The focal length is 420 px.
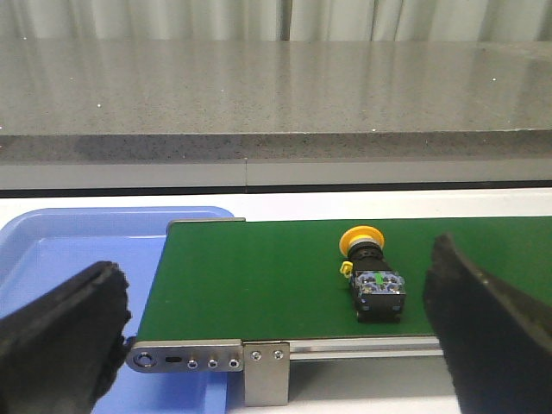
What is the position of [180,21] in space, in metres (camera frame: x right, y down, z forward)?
(-0.244, -0.424, 1.083)

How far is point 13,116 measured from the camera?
0.60 m

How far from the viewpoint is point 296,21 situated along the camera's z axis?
1.08 meters

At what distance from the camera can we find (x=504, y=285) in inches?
3.15

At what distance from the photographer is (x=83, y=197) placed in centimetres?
59.6

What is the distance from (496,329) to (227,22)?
110.4 cm

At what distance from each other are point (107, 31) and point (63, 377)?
117.2 centimetres

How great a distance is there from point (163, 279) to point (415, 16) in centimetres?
100.8

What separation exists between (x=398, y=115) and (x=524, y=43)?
0.71 m

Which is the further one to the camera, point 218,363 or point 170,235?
point 170,235

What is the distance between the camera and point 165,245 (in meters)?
0.40

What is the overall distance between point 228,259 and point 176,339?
9.6 centimetres

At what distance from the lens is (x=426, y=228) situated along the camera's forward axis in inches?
16.71

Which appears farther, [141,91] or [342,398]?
[141,91]

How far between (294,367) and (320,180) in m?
0.30

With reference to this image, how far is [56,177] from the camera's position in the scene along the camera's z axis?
0.59m

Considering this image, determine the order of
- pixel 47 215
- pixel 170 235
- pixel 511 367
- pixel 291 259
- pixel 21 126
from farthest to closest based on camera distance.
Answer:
pixel 21 126 → pixel 47 215 → pixel 170 235 → pixel 291 259 → pixel 511 367

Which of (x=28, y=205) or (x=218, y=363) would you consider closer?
(x=218, y=363)

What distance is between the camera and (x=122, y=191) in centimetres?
60.4

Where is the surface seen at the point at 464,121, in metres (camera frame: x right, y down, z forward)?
(0.267, -0.095, 0.605)

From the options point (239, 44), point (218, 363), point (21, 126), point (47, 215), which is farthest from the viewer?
point (239, 44)

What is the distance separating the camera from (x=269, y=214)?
0.57m

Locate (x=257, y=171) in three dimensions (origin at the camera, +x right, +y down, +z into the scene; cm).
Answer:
(-2.7, -2.4, 59.7)
